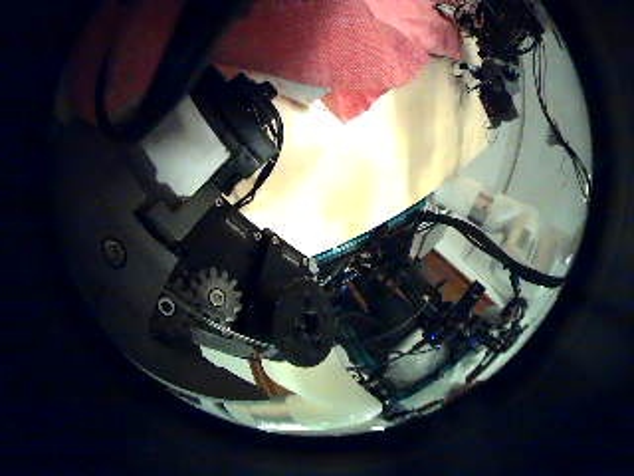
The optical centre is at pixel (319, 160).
Q: Find the distance between the surface at x=359, y=165 and the camera. [millimetres]
A: 164 millimetres
Q: Depth estimate for the surface at x=284, y=108, please. [millimetres]
A: 117 millimetres
Q: need distance the surface at x=359, y=165 to the surface at x=375, y=233
[millimetres]
A: 232 millimetres
Q: Can you see whether the surface at x=375, y=233 or the surface at x=421, y=173 is farther from the camera?
A: The surface at x=375, y=233
Q: Need to know the nearer one: the surface at x=389, y=106 or the surface at x=385, y=173.
A: The surface at x=389, y=106
Q: In this picture, how far from the camera is the surface at x=444, y=135? [millimetres]
A: 215 millimetres
